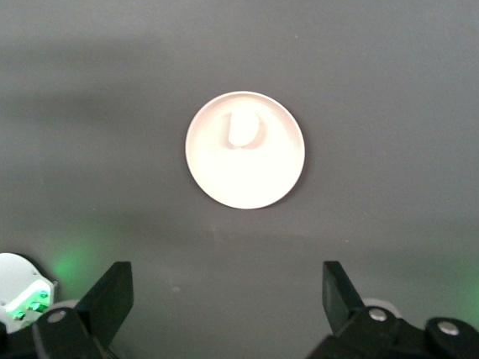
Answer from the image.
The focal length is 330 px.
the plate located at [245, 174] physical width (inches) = 7.8
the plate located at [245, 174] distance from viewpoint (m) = 0.558
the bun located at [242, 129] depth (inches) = 19.9
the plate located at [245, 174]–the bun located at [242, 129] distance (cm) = 9.0
